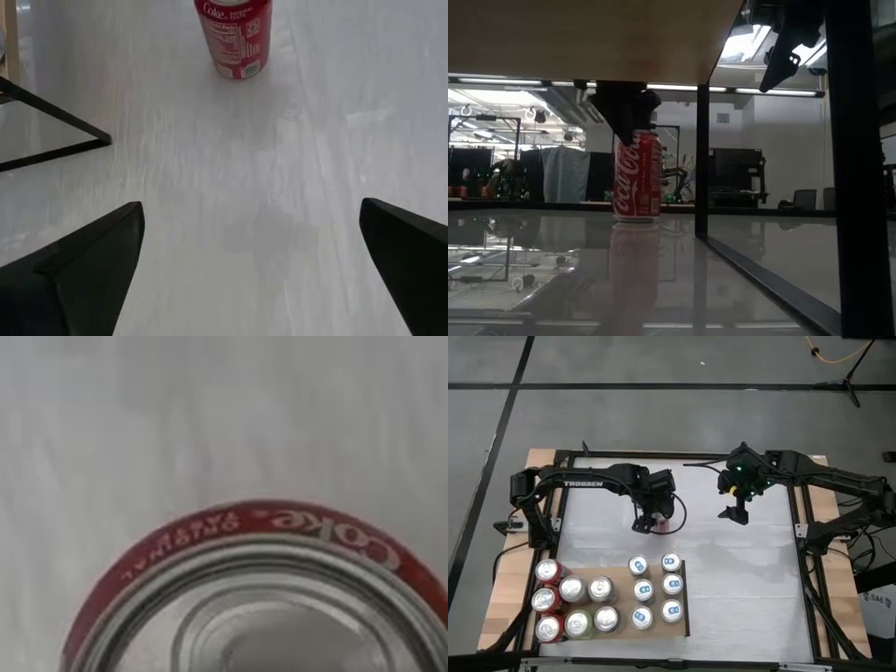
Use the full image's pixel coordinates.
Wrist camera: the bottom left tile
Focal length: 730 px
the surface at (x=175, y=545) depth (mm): 97
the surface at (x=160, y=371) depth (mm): 207
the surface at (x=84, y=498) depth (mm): 205
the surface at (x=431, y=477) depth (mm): 205
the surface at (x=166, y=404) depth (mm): 207
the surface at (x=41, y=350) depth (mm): 208
